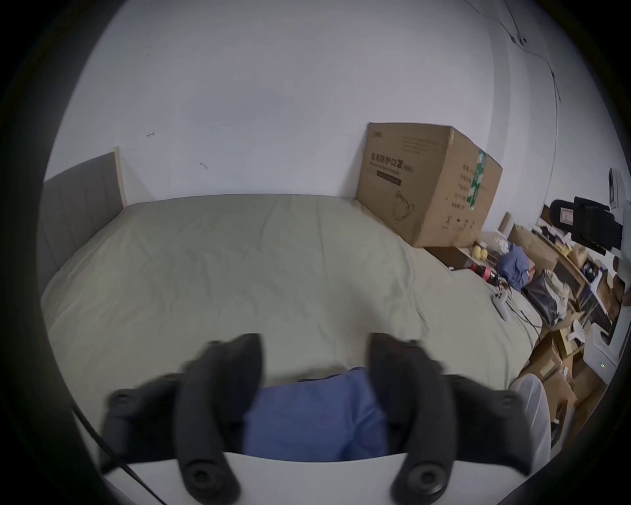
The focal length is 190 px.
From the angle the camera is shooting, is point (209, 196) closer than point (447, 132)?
No

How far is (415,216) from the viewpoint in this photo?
2.253 feet

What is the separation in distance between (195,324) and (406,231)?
79.9 cm

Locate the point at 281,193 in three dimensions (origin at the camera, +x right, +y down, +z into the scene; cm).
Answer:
(-20.3, -35.2, 106.0)

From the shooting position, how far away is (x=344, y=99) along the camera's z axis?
809mm

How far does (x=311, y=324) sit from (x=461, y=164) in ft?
2.520

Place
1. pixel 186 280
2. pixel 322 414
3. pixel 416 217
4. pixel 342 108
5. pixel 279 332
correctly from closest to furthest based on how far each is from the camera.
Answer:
pixel 322 414
pixel 279 332
pixel 186 280
pixel 416 217
pixel 342 108

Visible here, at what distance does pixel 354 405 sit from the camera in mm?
202

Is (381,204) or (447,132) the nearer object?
(447,132)

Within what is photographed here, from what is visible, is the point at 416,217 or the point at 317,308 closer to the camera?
the point at 317,308

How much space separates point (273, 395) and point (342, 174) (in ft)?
3.723

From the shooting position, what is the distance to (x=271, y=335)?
12.22 inches

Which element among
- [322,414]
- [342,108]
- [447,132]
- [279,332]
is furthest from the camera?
[342,108]

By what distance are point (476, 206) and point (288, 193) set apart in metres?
1.033

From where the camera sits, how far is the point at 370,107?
860 mm

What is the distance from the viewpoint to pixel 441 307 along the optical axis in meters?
0.419

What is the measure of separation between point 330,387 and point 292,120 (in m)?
1.098

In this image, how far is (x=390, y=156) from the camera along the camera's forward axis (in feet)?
2.604

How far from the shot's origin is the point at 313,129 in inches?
34.81

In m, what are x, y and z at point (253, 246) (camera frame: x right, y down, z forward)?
(-0.189, -0.021, 0.541)

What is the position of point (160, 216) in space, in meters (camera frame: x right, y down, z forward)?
(-0.700, -0.165, 0.639)

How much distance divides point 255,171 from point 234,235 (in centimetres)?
54.3

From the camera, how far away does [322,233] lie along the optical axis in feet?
2.172
